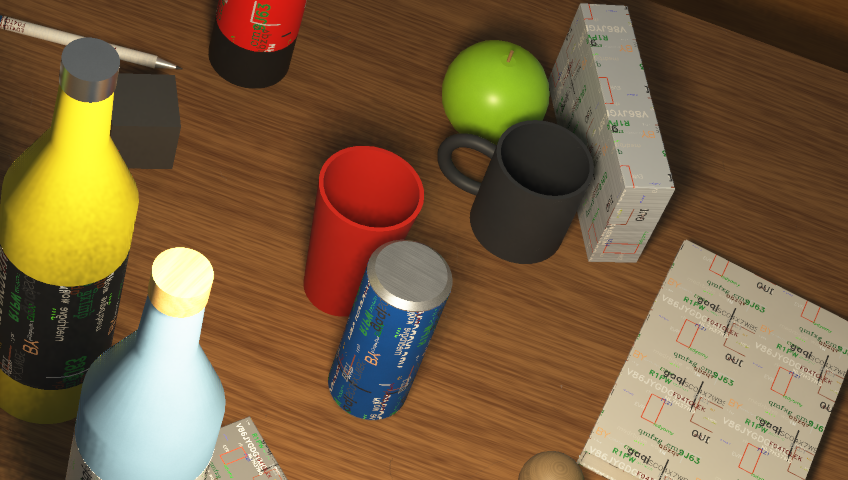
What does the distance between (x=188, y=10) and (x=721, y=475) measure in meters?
0.516

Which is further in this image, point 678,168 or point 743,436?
point 678,168

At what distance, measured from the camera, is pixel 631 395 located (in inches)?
53.28

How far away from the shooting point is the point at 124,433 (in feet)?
3.415

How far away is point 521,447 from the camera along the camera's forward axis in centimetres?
132.9

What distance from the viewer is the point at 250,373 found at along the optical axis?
131.5cm

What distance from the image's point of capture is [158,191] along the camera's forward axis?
1386mm

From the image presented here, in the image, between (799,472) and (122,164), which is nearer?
(122,164)

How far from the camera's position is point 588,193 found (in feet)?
4.716

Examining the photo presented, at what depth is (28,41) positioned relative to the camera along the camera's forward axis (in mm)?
1439

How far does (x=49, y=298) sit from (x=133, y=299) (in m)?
0.179

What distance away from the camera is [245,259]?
1.369 meters

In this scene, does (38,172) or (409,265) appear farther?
(409,265)

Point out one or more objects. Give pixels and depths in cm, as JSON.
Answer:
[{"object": "bottle", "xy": [64, 243], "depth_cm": 111.2}, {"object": "pen", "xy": [68, 37], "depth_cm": 143.8}]

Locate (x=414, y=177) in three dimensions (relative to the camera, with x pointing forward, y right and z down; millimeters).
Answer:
(1300, -6, -40)

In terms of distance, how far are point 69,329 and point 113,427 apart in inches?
5.93

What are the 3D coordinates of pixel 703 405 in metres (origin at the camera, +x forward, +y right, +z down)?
(1.362, 0.188, 0.111)

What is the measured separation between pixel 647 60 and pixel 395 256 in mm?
417
